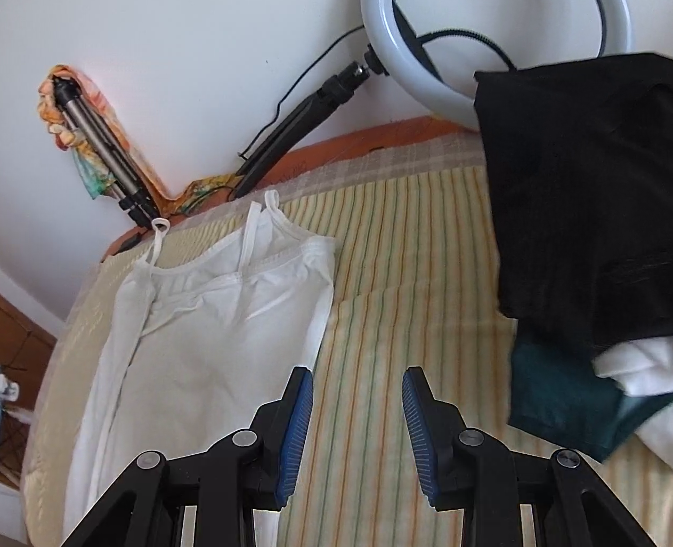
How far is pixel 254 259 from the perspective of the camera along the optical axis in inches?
10.88

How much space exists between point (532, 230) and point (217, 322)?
0.22 meters

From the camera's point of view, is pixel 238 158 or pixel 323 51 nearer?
pixel 323 51

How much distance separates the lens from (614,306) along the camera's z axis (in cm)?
7.5

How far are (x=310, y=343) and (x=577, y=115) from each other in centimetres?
19.7

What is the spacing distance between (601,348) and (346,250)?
18.4cm

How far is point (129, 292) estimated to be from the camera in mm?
336

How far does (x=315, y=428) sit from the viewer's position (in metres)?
0.16

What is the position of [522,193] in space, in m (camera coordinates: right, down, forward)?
(0.075, -0.034, 0.115)

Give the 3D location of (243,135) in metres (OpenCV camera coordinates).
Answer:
(-0.127, -0.187, 0.400)

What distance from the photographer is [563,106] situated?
0.12 meters

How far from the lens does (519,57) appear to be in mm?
242

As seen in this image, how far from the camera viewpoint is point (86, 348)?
362 mm

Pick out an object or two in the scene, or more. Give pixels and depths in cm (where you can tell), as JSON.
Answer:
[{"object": "bare striped cover", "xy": [407, 268], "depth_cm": 20.3}, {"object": "camisole", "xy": [215, 343], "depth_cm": 22.9}, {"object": "black garment", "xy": [631, 193], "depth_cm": 8.3}, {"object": "tripod", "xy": [108, 143], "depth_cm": 37.2}, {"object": "ring light", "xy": [497, 17]}]

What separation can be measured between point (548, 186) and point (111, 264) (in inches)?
24.39

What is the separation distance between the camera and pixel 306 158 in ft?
1.24

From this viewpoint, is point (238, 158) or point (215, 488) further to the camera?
point (238, 158)

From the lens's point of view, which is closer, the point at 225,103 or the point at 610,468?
the point at 610,468
